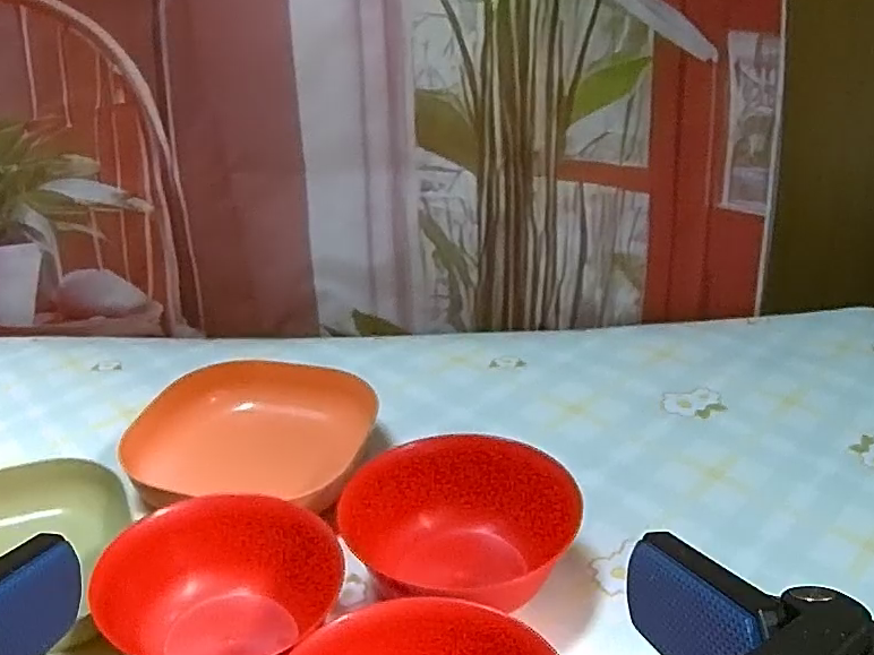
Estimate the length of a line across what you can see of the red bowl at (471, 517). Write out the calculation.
Actual size ≈ 11.4 cm
Opposite edges: (341, 498), (574, 536)
Size in the image = sqrt((574 - 341)^2 + (536 - 498)^2) = 236 px
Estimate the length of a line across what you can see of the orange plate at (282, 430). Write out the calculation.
Actual size ≈ 14.8 cm
Opposite edges: (126, 431), (367, 437)
Size in the image = sqrt((367 - 126)^2 + (437 - 431)^2) = 241 px
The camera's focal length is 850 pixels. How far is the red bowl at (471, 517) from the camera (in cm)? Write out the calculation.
Depth = focal length * actual size / size in the image = 850 * 11.4 / 236 = 41.1 cm
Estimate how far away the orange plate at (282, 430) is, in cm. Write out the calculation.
Depth = focal length * actual size / size in the image = 850 * 14.8 / 241 = 52.2 cm
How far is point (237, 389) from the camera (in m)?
0.565
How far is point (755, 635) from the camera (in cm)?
8.9
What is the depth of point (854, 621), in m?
0.076
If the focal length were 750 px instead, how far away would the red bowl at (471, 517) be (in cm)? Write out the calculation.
Depth = focal length * actual size / size in the image = 750 * 11.4 / 236 = 36.2 cm
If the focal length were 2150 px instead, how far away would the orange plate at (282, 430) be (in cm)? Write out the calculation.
Depth = focal length * actual size / size in the image = 2150 * 14.8 / 241 = 132.0 cm
